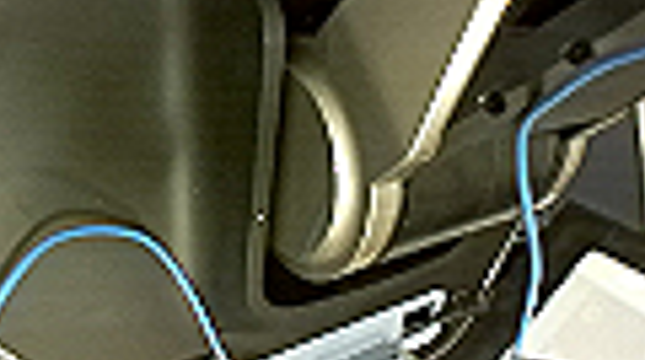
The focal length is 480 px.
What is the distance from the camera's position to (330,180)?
0.697 feet

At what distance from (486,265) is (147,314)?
0.335 m

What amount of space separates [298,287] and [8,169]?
18.4 centimetres

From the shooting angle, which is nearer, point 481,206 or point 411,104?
point 411,104

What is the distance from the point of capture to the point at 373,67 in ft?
0.637

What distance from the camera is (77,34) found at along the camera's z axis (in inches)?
7.87

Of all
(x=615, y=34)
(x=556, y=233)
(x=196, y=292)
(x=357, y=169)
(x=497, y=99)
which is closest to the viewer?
(x=615, y=34)

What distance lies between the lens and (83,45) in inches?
7.96

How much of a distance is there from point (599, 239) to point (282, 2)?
0.945 metres

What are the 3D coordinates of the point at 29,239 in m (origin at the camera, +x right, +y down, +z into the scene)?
(-0.136, 0.027, 0.209)

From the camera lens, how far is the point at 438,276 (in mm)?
431

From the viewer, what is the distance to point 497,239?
473mm

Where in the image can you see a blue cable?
[174, 271]

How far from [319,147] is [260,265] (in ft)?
0.276

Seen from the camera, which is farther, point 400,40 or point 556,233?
point 556,233

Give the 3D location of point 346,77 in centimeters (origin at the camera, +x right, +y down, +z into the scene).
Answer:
(1.0, -4.3, 20.6)

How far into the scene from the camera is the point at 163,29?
0.220m

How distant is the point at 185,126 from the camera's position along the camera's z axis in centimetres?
23.7
